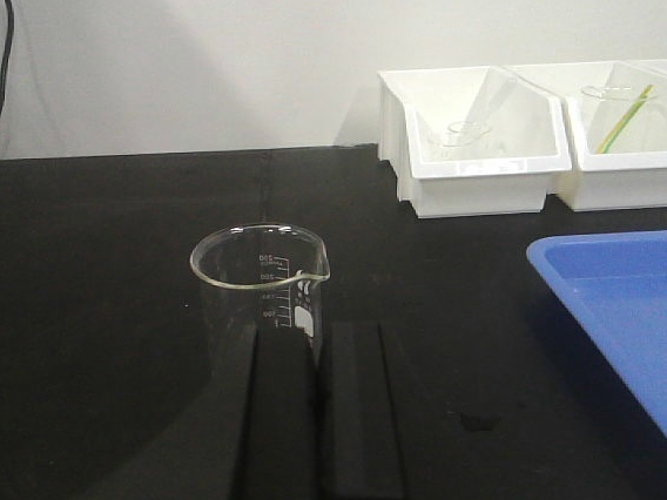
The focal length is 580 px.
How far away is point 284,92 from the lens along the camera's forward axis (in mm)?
784

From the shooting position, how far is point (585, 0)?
76.8cm

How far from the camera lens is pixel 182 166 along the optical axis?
75.7 cm

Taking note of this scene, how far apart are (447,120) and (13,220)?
533mm

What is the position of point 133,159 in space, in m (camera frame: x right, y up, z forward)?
(-0.275, 0.125, 0.784)

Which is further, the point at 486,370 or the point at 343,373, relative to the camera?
the point at 486,370

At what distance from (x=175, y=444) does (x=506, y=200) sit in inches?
21.96

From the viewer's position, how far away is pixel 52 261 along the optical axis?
1.750 ft

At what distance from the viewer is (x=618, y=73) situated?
2.405 ft

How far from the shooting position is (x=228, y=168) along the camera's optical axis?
0.745 metres

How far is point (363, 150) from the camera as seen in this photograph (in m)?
0.799

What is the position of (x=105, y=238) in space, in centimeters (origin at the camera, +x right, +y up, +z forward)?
(-22.7, 1.1, 57.2)

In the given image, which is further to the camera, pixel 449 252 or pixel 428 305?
pixel 449 252

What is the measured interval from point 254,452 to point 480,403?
30.9 cm

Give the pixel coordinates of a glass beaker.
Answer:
(262, 284)

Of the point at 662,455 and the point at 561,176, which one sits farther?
the point at 561,176

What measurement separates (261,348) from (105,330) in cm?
37.1

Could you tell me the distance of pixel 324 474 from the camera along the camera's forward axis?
77 millimetres
